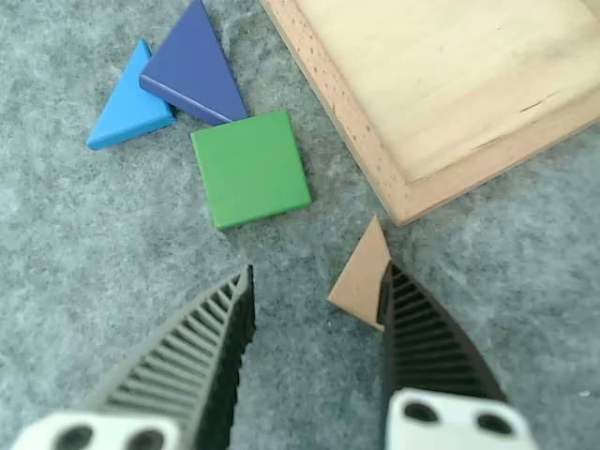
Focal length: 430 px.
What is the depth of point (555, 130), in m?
0.141
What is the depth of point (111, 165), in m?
0.149
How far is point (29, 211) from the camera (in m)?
0.147
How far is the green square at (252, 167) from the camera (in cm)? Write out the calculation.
Physical span ≈ 3.0 cm
Opposite edges: (203, 181), (298, 155)
Span in pixels = sqrt((298 - 203)^2 + (181 - 155)^2) = 98 px
Distance = focal length * physical span / span in pixels = 430 * 3.0 / 98 = 13.2 cm
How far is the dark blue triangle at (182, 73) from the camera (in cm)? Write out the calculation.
Physical span ≈ 2.9 cm
Opposite edges: (145, 89), (224, 57)
Span in pixels = sqrt((224 - 145)^2 + (89 - 57)^2) = 85 px
Distance = focal length * physical span / span in pixels = 430 * 2.9 / 85 = 14.7 cm
